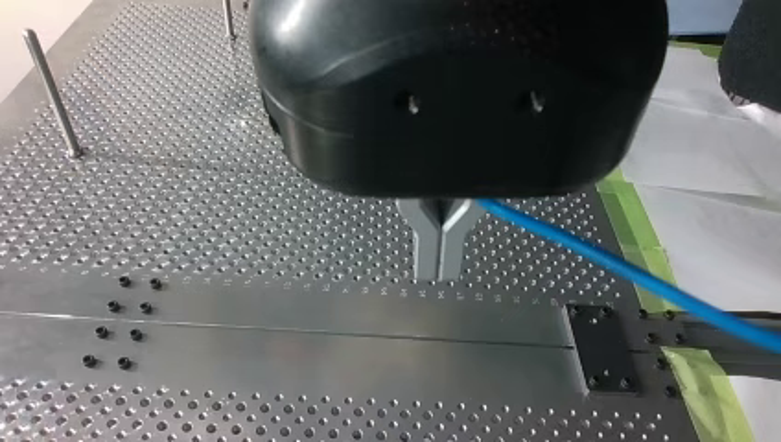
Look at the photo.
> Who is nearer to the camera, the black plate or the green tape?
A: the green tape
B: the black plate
B
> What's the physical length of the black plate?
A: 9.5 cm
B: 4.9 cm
A
